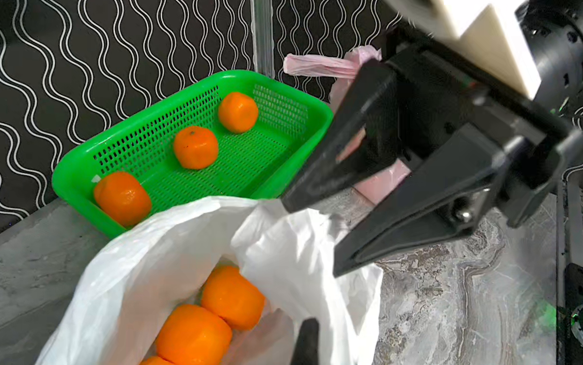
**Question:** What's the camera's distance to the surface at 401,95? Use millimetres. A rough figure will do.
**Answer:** roughly 155 mm

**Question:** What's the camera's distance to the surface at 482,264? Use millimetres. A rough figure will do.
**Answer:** roughly 477 mm

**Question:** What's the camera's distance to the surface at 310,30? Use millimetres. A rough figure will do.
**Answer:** roughly 763 mm

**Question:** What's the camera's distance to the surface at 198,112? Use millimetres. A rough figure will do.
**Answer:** roughly 628 mm

